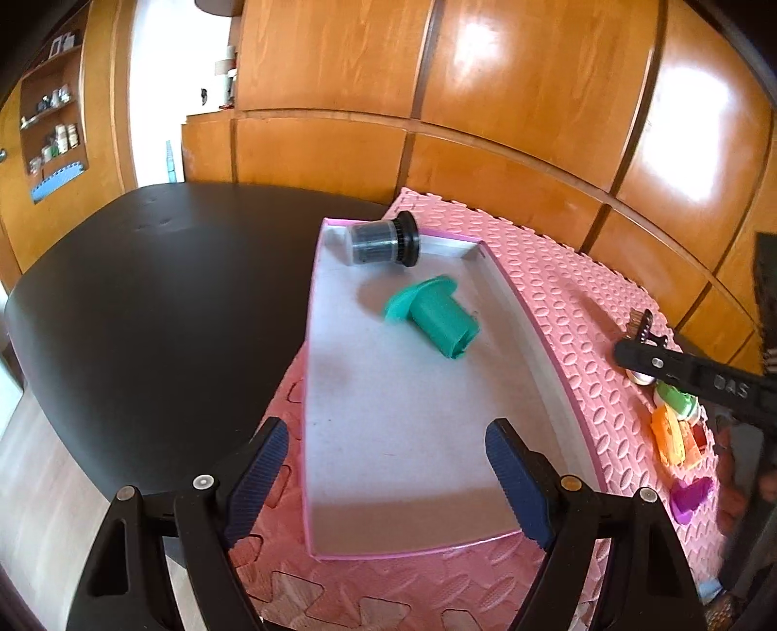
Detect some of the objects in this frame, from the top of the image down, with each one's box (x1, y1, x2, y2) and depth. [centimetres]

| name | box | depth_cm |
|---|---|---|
| pink foam mat | [230, 189, 724, 631] | 34.2 |
| white shallow box | [303, 219, 600, 559] | 16.6 |
| green plastic object | [385, 275, 479, 359] | 22.4 |

